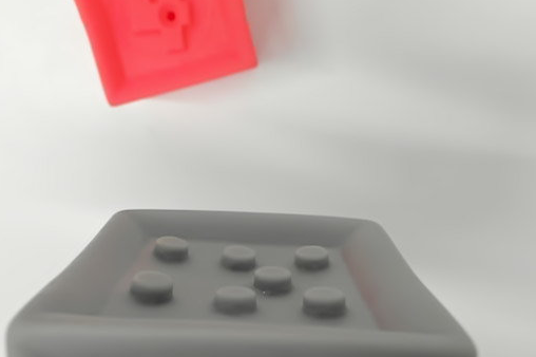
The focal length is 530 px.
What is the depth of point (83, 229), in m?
0.26
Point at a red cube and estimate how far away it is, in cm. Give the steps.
Position in the image: (164, 36)
Opposite edges: (91, 42), (242, 2)
Span in pixels = √((242 − 91)² + (42 − 2)²) = 156 px
Physical span ≈ 5.3 cm
Depth = focal length × physical span / span in pixels = 530 × 5.3 / 156 = 18.0 cm
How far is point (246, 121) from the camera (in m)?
0.24
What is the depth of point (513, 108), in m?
0.24
